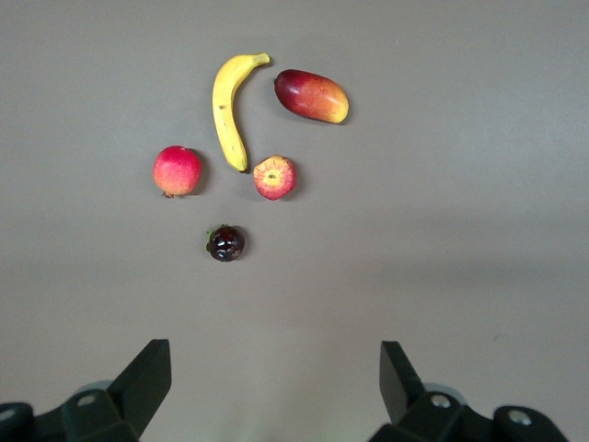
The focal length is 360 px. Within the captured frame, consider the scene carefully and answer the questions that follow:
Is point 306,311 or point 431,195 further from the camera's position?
point 306,311

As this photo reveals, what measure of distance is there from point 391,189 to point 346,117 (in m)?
0.14

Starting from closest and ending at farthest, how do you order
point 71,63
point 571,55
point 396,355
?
point 396,355 → point 571,55 → point 71,63

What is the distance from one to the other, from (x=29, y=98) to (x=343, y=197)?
577 millimetres

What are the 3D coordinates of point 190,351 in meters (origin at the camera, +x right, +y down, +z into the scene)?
(-0.202, 0.240, 0.674)

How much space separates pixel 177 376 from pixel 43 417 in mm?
645

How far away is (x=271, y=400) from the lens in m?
0.68

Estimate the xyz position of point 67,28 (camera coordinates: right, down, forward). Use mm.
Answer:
(-389, -333, 599)

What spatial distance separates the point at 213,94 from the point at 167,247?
28.0 centimetres

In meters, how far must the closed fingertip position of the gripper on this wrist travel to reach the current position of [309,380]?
0.55

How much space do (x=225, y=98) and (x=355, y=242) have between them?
12.62 inches

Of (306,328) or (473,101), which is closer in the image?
(473,101)

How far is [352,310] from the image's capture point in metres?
0.64

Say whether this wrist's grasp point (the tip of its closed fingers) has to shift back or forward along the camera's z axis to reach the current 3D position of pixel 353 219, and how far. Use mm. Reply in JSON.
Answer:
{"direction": "forward", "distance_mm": 448}

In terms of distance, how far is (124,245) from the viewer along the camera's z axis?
0.65m

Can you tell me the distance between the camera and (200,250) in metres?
0.64

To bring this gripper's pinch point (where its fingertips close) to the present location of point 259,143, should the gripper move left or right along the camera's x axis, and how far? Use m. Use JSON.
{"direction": "left", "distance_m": 0.053}

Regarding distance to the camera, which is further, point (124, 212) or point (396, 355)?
point (124, 212)

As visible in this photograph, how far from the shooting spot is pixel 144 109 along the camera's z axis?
61.1cm

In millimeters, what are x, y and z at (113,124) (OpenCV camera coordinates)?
(-321, -175, 619)

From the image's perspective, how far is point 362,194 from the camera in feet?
1.99

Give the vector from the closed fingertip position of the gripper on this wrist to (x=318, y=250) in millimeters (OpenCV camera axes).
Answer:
(48, -17, 461)

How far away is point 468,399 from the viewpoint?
2.122 feet

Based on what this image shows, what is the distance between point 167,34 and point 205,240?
353mm

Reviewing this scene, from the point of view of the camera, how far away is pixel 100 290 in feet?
2.19

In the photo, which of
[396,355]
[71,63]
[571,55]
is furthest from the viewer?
[71,63]

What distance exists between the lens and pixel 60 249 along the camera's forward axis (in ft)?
2.17
